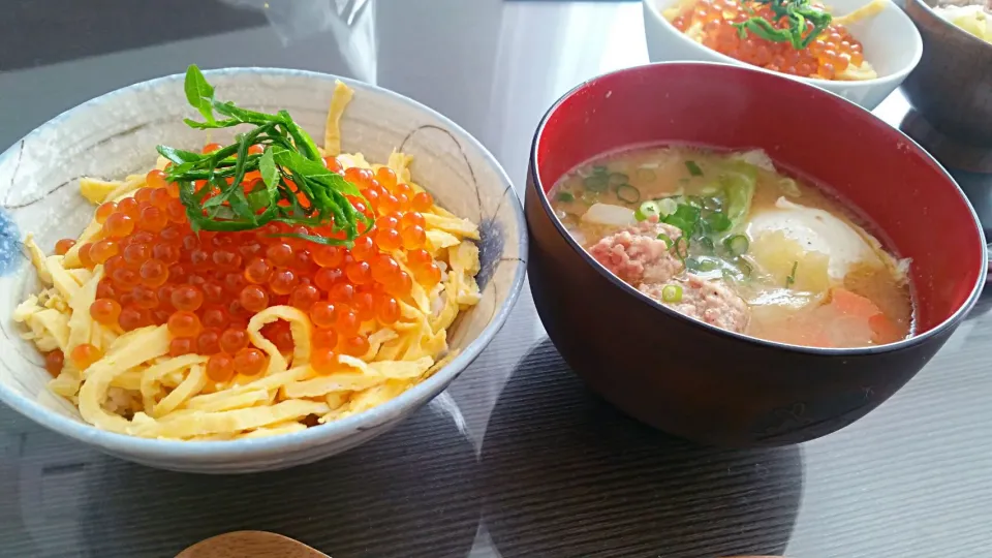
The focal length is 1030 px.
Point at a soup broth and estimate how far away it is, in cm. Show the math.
Pixel: (736, 246)
Endpoints: (559, 181), (909, 308)
Size in pixels = sqrt((909 - 559)^2 + (308 - 181)^2) = 372 px
Physical size: about 11.1 cm
Depth = focal length * physical size / size in pixels = 1030 * 11.1 / 372 = 30.7 cm
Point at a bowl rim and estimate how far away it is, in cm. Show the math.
Pixel: (722, 332)
Endpoints: (530, 152), (977, 301)
Size in pixels = sqrt((977 - 530)^2 + (301 - 152)^2) = 471 px
Physical size: about 11.0 cm
Depth = focal length * physical size / size in pixels = 1030 * 11.0 / 471 = 24.1 cm
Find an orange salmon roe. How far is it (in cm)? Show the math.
Pixel: (253, 275)
Endpoints: (98, 287), (433, 262)
Size in pixels = sqrt((433 - 98)^2 + (287 - 262)^2) = 336 px
Physical size: about 8.4 cm
Depth = focal length * physical size / size in pixels = 1030 * 8.4 / 336 = 25.8 cm
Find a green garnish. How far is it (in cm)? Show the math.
Pixel: (271, 168)
Endpoints: (159, 146), (370, 226)
Size in pixels = sqrt((370 - 159)^2 + (226 - 146)^2) = 226 px
Physical size: about 5.7 cm
Depth = focal length * physical size / size in pixels = 1030 * 5.7 / 226 = 26.0 cm
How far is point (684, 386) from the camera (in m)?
0.24
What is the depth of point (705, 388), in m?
0.24
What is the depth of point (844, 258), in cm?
30.7
